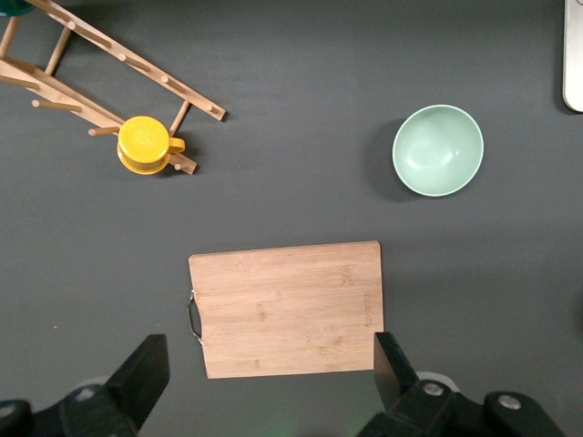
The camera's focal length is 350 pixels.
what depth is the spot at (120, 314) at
around 65.4 cm

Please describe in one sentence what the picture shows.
Black gripper parts are visible at the bottom of a view of a dark grey surface holding a wooden cutting board, a mint green bowl, and a wooden rack with a yellow mug, with a white object partly visible at the upper right.

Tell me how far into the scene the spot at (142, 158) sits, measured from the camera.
around 48.4 cm

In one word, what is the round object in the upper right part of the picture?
Bowl

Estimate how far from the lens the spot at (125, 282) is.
around 64.1 cm

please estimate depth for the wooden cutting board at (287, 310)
around 62.6 cm

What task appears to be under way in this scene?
Possibly handling or arranging kitchenware

